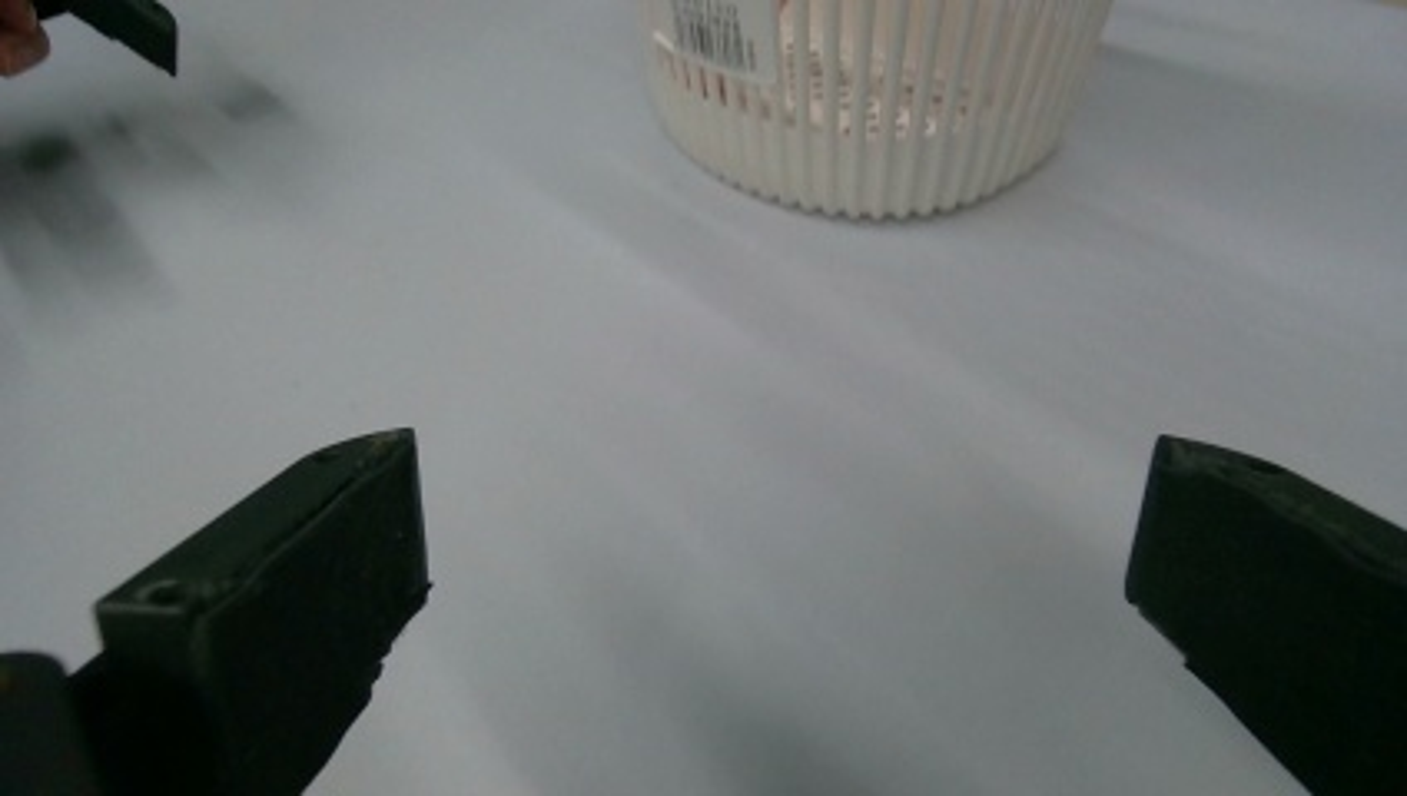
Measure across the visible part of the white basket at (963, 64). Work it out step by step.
Actual size ≈ 12.9 cm
Opposite edges: (658, 109), (1070, 109)
Size in the image = 1070 − 658 = 412 px
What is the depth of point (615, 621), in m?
0.154
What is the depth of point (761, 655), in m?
0.146
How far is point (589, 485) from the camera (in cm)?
17.6
